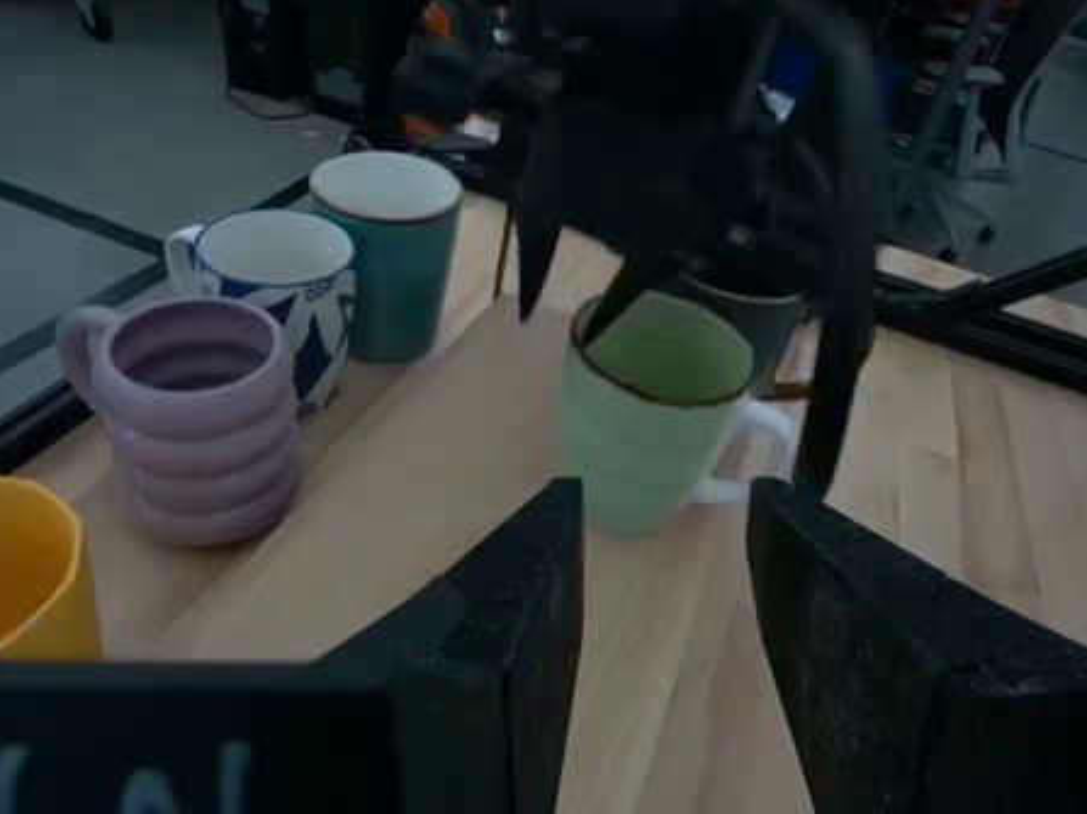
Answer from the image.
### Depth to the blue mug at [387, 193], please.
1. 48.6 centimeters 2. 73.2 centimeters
1

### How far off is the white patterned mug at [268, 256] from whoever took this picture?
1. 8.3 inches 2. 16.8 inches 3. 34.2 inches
2

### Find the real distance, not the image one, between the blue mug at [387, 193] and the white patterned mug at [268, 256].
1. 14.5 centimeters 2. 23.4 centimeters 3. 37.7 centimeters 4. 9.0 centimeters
4

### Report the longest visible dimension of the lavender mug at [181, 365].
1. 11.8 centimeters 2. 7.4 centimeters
1

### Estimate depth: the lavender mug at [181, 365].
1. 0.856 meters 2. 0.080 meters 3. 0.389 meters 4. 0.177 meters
3

